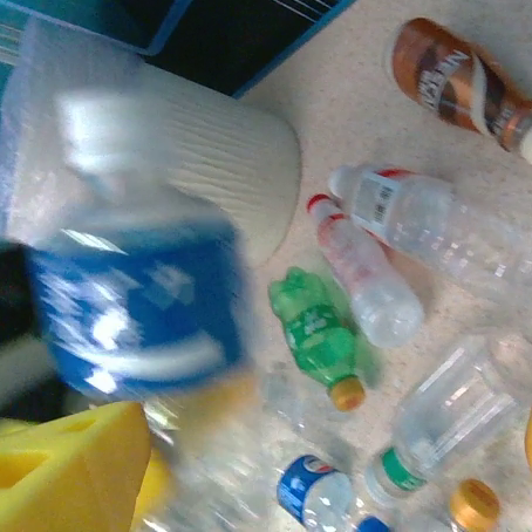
If you had to nudge the blue-labelled bottle at [129, 309] out of the gripper's reach, which direction, right or left, in the camera frame would you nudge it?

left

Is the horizontal gap from the blue-labelled bottle at [129, 309] to the right edge bigger than half the image width?

yes

By the rule that equal-sized things look smaller with distance, which of two equal-sized objects at these positions would seem smallest, the blue-labelled bottle at [129, 309] or the brown bottle at [469, 87]?

the brown bottle

Which wording, farther from or closer to, turns 'the brown bottle at [469, 87] is ___ the lens than the blue-labelled bottle at [129, 309]' into a correct statement?

farther from

